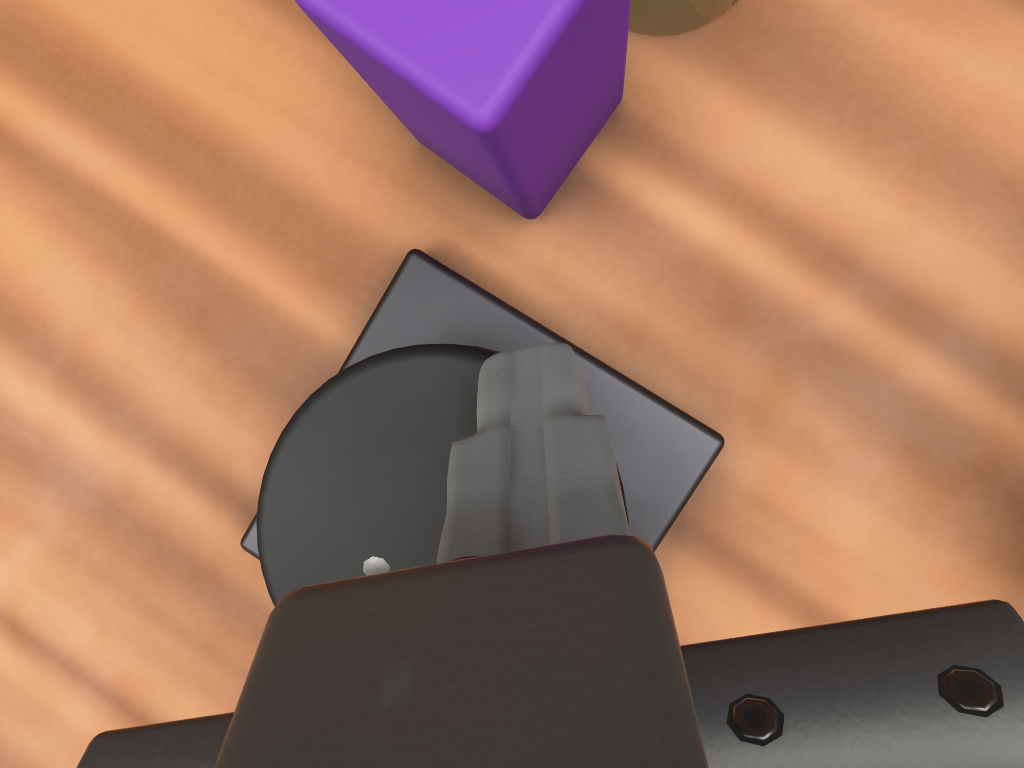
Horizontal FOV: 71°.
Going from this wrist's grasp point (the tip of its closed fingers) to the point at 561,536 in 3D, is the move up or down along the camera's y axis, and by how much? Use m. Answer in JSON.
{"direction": "down", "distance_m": 0.017}

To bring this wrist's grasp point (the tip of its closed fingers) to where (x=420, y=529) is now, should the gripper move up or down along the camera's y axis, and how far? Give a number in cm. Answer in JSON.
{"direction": "down", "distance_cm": 3.2}

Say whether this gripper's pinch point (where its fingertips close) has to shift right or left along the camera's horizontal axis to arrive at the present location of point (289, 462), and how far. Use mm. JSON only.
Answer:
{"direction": "left", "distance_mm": 62}

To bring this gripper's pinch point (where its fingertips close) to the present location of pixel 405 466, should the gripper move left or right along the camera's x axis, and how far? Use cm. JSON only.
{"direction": "left", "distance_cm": 3.2}

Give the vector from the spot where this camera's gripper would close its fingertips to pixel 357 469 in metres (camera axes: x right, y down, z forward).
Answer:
(-0.045, 0.018, 0.022)

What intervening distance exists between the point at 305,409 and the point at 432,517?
0.042 metres

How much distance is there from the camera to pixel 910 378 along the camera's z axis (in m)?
0.222

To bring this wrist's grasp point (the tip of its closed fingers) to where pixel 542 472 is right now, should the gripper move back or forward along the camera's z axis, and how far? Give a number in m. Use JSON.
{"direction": "back", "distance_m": 0.044}

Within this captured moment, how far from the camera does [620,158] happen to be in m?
0.229

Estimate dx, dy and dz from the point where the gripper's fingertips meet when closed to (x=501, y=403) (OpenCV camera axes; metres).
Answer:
(-0.008, 0.000, -0.025)

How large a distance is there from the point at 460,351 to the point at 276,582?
0.250 ft

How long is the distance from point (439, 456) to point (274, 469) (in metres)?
0.043

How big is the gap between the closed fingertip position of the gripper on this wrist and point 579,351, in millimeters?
68

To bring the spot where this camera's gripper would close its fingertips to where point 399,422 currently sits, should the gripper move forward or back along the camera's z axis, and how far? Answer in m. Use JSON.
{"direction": "forward", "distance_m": 0.020}

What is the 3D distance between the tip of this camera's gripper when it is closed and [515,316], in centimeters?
7.0

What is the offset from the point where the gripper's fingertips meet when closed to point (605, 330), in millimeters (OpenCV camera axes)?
(24, -21, 74)

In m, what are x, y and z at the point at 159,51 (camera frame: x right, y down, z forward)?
(-0.121, -0.114, 0.246)

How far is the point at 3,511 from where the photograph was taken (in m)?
0.262

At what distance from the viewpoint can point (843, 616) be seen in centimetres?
22.8

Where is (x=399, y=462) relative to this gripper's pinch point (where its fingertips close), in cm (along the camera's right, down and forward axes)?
(-3.4, 1.6, 2.1)
